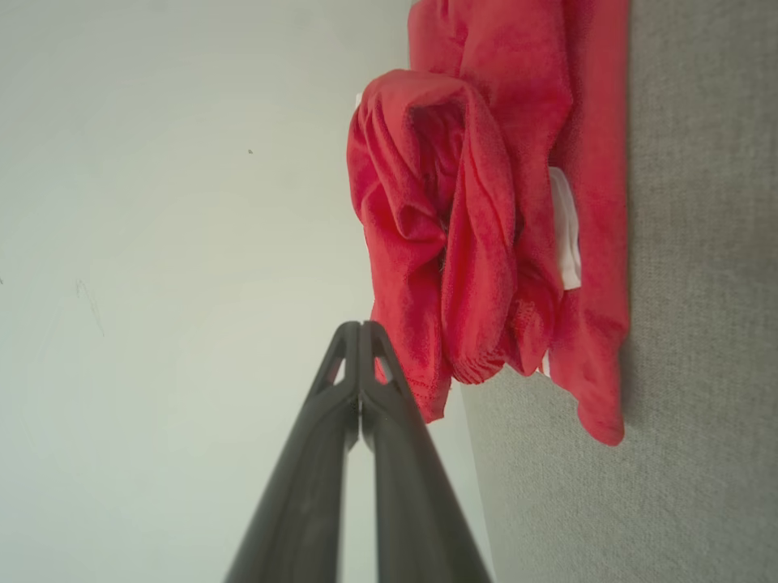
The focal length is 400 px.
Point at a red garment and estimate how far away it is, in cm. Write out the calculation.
Location: (506, 95)
Edges: (362, 222), (625, 221)
Size in the image = sqrt((625 - 362)**2 + (222 - 221)**2) = 263 px
True size ~ 12.8 cm
Depth = focal length * true size / size in the image = 400 * 12.8 / 263 = 19.5 cm
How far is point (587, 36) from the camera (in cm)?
17.7
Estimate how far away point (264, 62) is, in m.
0.507
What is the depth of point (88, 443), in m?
0.624
